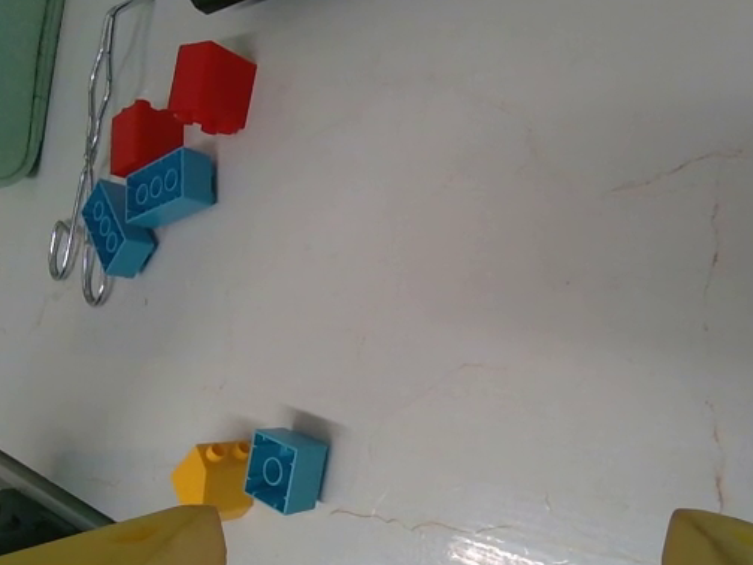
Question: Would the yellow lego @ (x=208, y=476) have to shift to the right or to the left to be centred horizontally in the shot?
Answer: right

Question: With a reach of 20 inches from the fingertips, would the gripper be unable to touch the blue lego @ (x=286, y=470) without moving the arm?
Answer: no

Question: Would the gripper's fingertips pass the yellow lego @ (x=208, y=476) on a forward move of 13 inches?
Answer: yes

